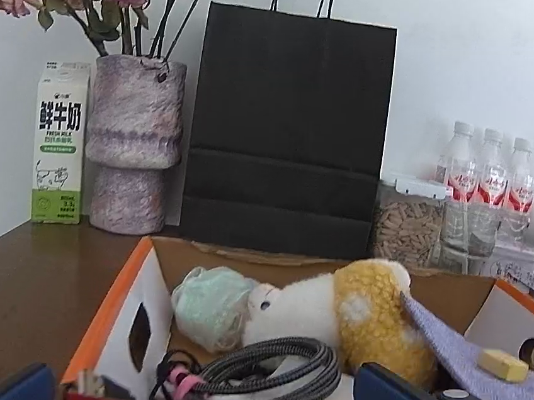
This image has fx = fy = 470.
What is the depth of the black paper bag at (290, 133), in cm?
60.7
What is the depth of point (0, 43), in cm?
67.6
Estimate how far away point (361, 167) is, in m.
0.58
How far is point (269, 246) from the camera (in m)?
0.62
